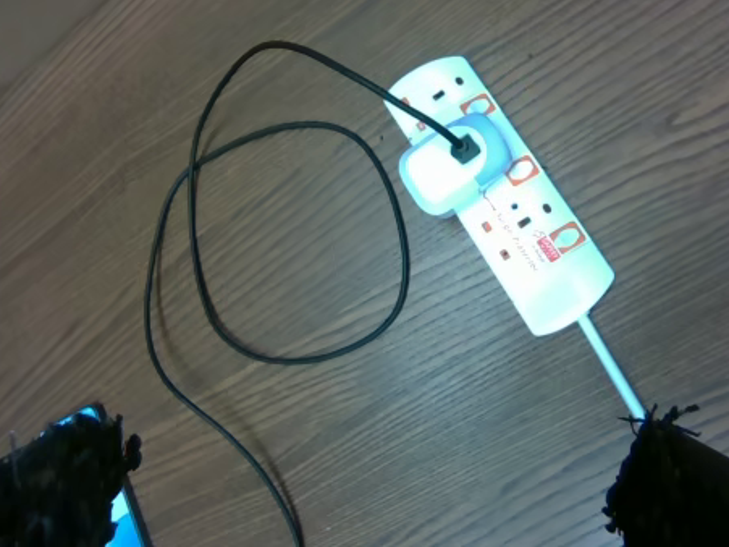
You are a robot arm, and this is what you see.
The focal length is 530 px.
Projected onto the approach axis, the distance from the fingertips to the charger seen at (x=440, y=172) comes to 10.1 inches.
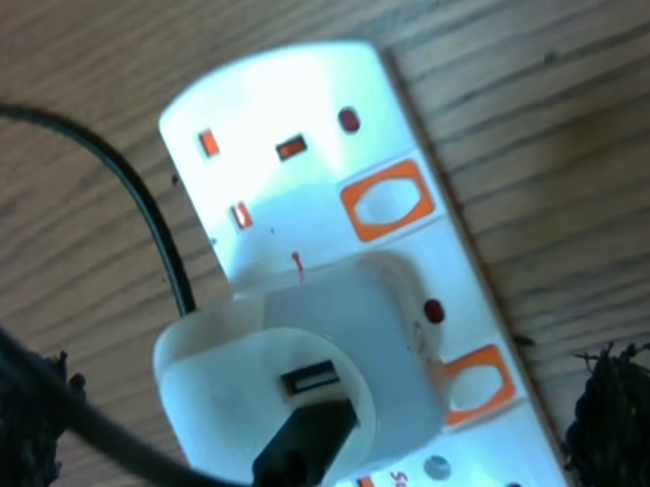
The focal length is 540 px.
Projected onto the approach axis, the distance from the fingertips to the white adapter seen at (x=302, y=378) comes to 0.6 inches.
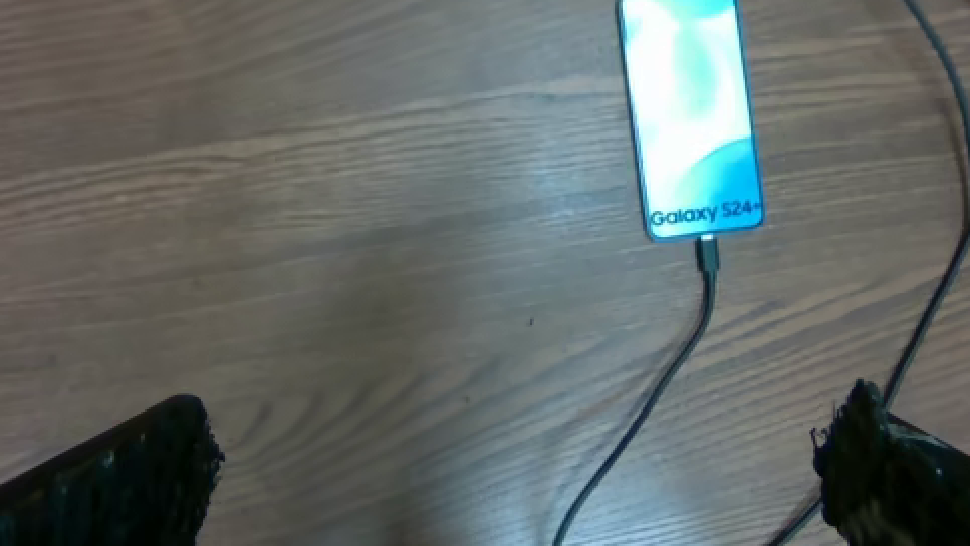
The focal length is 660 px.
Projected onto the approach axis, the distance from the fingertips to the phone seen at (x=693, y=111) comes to 12.7 inches.
